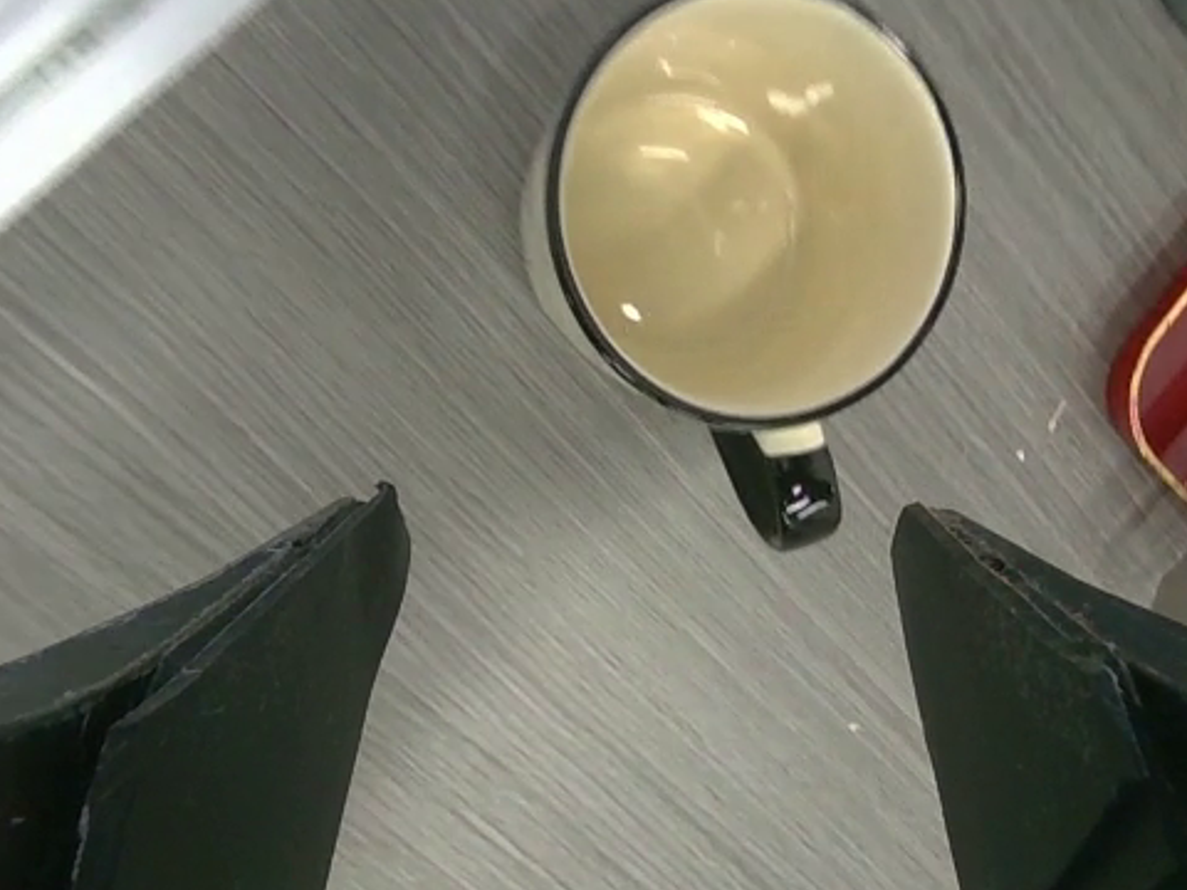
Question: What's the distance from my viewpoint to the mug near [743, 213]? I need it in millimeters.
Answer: Around 274 mm.

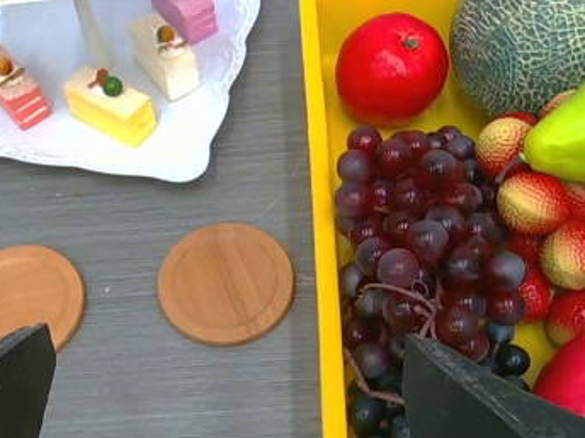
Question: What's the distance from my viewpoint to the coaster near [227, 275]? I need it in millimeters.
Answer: Around 437 mm.

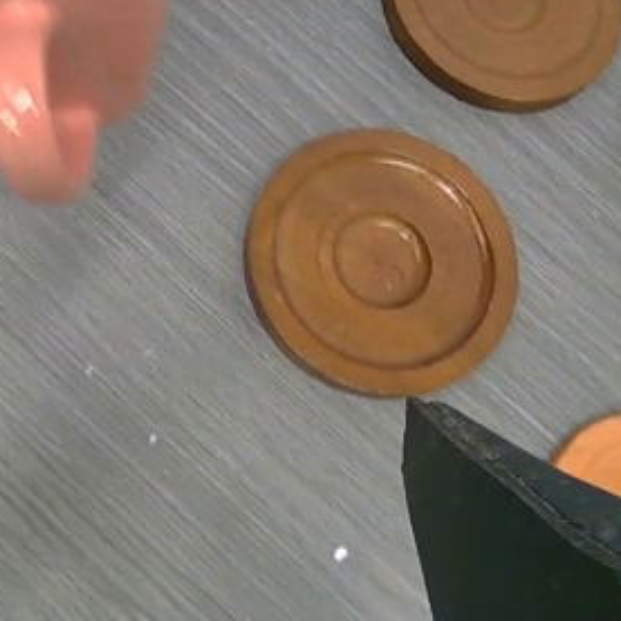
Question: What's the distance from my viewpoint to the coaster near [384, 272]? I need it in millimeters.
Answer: Around 345 mm.

